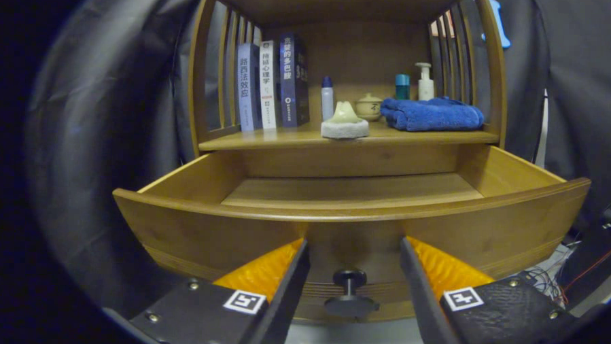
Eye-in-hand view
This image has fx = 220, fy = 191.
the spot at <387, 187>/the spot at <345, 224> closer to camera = the spot at <345, 224>
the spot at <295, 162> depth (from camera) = 497 millimetres
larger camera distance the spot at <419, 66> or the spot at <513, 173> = the spot at <419, 66>
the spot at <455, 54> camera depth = 371 millimetres
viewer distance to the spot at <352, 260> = 150 millimetres
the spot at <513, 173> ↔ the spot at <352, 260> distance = 285 millimetres
